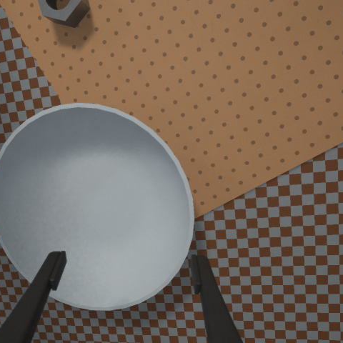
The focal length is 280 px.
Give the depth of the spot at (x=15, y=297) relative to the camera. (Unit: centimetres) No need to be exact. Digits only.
27
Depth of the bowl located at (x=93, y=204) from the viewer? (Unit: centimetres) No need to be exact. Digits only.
24
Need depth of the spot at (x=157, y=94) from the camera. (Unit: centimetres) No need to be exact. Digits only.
22
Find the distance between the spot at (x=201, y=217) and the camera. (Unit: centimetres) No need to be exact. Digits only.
24
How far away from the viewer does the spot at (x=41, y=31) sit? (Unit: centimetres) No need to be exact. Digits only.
22
